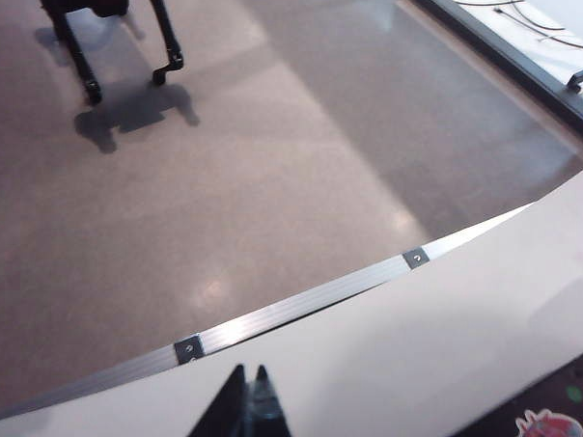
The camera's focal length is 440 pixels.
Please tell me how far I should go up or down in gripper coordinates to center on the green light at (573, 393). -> 18 centimeters down
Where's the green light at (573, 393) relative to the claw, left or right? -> Right
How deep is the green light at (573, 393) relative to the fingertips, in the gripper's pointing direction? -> 14 centimeters
